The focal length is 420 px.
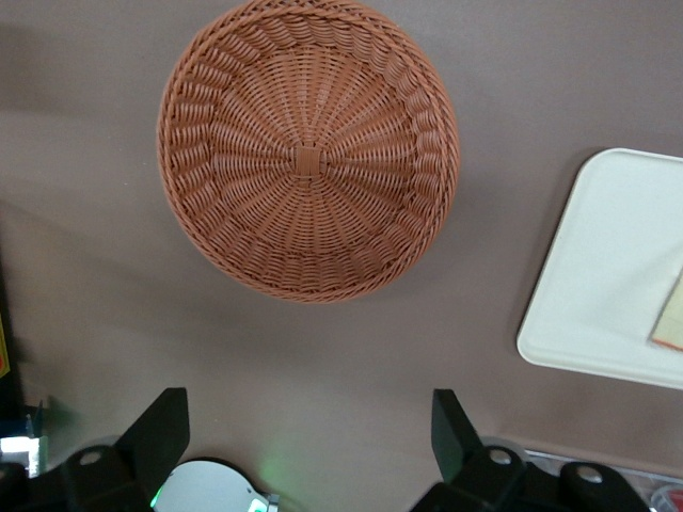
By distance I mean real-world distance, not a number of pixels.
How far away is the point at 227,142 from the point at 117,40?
0.147 m

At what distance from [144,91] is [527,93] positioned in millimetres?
392

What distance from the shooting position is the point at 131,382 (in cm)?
59.8

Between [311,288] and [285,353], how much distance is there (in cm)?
14.0

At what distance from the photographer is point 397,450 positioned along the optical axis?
604 mm

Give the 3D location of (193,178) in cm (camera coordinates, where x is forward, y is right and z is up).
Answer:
(43.3, -15.8, 8.7)

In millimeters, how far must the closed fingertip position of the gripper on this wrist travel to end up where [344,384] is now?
418

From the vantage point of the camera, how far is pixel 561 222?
1.471 ft

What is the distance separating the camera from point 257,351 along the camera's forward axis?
55.6 cm

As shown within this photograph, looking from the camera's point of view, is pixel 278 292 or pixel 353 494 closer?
pixel 278 292

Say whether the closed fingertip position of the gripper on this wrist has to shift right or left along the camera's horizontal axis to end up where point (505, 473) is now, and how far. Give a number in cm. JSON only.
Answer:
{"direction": "right", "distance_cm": 5.0}

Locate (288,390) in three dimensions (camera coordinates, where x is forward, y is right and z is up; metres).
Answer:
(0.578, -0.078, -0.181)

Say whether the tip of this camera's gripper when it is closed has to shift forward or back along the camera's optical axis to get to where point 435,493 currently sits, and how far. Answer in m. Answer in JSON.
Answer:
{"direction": "back", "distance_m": 0.079}

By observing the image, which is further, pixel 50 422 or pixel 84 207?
pixel 50 422

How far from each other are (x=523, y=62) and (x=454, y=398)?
37.5cm

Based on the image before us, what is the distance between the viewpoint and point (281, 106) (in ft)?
1.370

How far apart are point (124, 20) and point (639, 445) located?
2.645ft

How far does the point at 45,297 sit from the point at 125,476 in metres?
0.571

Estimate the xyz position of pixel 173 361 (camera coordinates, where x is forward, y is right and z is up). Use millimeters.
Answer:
(575, -238, -139)

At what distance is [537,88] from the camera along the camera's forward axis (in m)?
0.400

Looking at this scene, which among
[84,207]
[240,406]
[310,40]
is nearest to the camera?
[310,40]

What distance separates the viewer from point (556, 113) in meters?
0.408

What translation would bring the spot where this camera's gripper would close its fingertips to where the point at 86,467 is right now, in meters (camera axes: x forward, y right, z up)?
(-0.064, -0.050, 0.003)

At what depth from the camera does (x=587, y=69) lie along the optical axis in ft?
1.281

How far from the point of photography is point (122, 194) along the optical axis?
48.3 centimetres

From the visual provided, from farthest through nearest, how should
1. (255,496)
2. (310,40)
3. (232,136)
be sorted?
(255,496) → (232,136) → (310,40)

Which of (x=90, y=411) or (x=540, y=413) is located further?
(x=90, y=411)
